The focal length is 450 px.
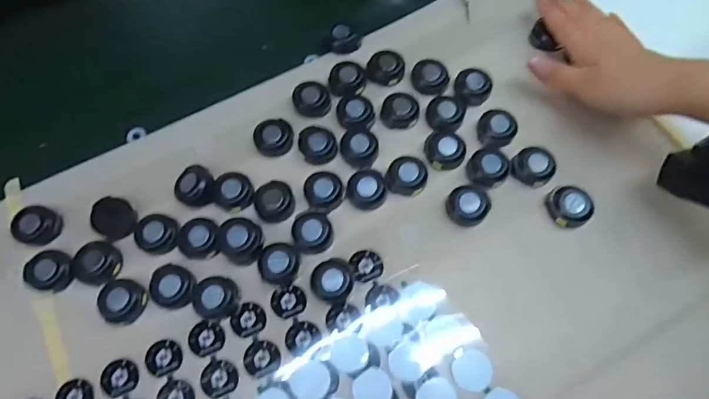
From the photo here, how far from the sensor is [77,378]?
0.292m

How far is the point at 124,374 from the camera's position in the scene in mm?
293

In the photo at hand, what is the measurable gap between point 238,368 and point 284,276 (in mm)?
65

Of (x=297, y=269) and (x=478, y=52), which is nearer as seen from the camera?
(x=297, y=269)

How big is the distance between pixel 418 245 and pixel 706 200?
0.180m

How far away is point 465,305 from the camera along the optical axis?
12.33 inches

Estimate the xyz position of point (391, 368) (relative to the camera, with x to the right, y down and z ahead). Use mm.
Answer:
(24, 109, 290)

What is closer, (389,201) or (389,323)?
(389,323)

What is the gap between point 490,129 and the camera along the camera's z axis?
344 millimetres

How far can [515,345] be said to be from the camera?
0.313 meters

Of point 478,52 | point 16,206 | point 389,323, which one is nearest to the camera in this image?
point 389,323

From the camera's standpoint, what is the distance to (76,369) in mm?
295

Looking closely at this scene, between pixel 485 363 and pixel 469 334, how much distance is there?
0.020 m

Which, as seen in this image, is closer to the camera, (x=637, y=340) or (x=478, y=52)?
(x=637, y=340)

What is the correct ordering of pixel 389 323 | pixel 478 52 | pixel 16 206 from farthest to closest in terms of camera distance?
pixel 478 52 > pixel 16 206 > pixel 389 323

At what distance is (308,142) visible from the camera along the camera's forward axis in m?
0.341

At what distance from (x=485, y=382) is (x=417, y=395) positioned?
0.044 m

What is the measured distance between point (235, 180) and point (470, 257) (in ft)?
0.591

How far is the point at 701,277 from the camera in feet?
1.028

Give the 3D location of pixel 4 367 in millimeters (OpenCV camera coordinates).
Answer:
(-247, 118, 318)

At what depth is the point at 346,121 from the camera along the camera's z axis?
13.96 inches

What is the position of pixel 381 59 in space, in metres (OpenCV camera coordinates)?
(0.022, -0.113, 0.367)

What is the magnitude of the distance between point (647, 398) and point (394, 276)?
182mm
